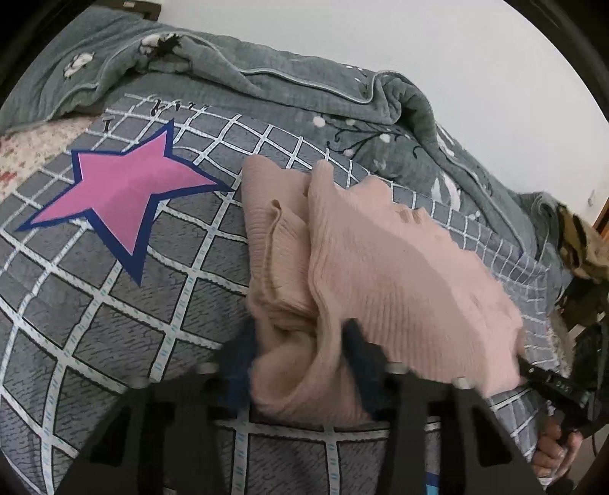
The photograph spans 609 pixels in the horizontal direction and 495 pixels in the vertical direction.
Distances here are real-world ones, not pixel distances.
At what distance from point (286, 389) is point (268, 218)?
3.64 inches

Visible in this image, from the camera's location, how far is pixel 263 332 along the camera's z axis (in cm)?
10.4

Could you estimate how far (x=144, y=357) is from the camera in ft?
0.25

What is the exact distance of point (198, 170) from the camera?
17.6cm

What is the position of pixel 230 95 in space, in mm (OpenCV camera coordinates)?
(-98, -238, 255)

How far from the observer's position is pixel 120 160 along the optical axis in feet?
0.48

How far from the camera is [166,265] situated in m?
0.11

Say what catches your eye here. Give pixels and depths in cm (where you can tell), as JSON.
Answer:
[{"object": "rumpled grey-green quilt", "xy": [266, 88], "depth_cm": 26.1}, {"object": "pink star", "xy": [121, 194], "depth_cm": 12.7}, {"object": "folded pink ribbed sweater", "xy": [400, 274]}, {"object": "grey checked bedspread", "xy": [113, 324], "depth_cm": 7.7}]

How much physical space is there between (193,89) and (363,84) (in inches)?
11.55

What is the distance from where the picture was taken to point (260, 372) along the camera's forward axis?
0.287 feet

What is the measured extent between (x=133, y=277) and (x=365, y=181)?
0.28 meters

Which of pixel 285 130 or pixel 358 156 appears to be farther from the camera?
pixel 358 156

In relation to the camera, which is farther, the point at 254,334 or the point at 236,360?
the point at 254,334

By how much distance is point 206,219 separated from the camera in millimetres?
150

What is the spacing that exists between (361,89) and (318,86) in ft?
0.30

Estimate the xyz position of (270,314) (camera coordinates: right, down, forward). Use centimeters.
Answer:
(-1.4, 2.4, 10.9)

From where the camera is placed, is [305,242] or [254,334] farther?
[305,242]

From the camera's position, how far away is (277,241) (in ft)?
0.40
